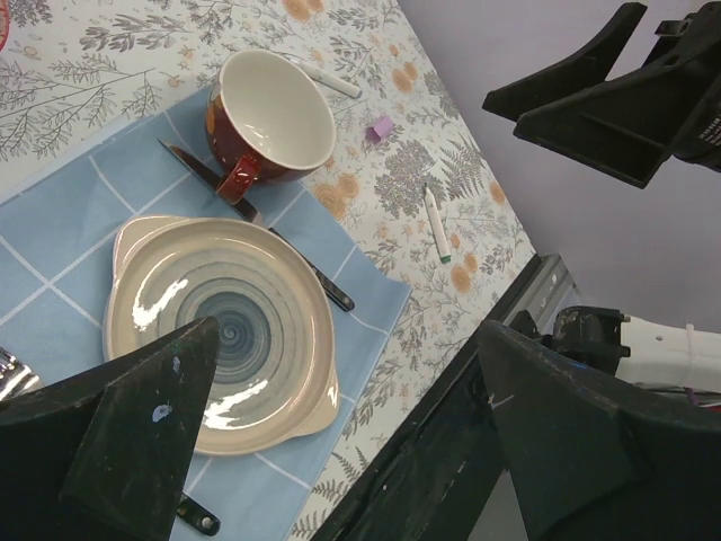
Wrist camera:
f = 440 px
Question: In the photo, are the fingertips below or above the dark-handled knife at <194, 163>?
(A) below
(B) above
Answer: A

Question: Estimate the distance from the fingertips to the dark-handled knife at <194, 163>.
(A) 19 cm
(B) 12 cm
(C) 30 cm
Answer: C

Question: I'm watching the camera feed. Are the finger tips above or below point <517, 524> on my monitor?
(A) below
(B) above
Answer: B

